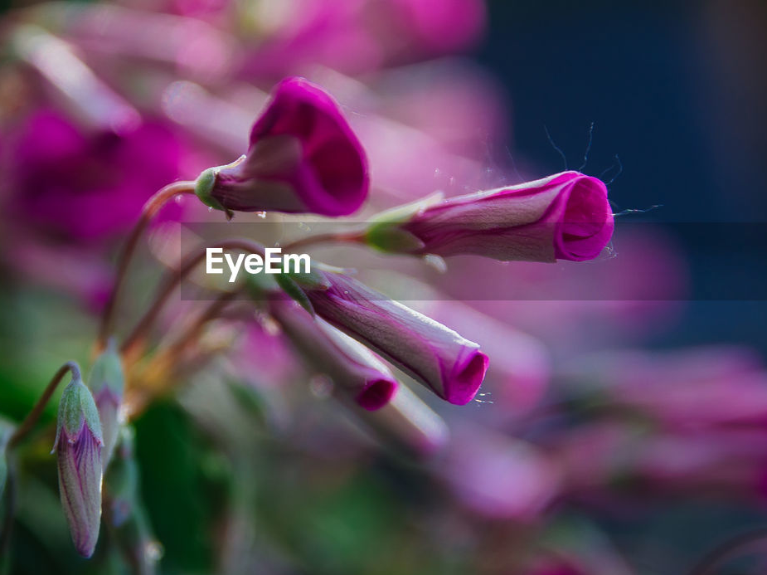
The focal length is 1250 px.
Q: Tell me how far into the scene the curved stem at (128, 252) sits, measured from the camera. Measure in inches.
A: 3.2 in
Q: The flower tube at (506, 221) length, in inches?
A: 0.6 in
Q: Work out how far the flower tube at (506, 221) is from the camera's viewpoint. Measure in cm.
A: 7.4 cm
